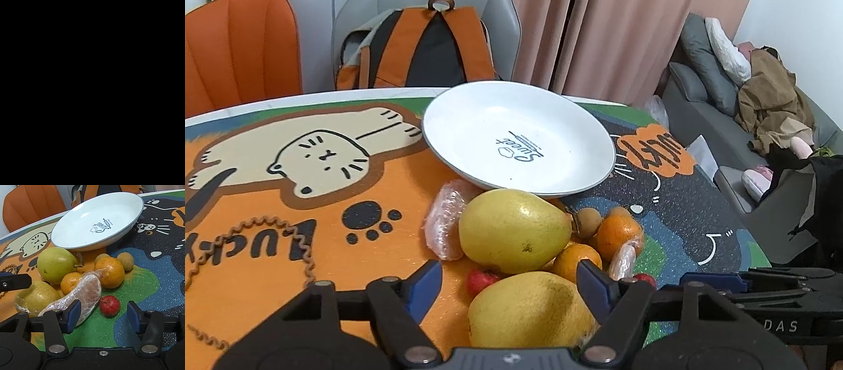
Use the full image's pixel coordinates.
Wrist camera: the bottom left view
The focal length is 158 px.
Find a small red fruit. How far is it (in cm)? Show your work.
Location: (109, 303)
Edges: (105, 295), (114, 316)
Apparent span = √((114 − 105)² + (316 − 295)²) = 23 px
True span ≈ 2.8 cm
Depth = focal length × true span / apparent span = 158 × 2.8 / 23 = 19.2 cm
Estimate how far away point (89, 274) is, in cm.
20.1
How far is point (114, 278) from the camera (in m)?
0.205
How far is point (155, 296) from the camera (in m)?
0.193
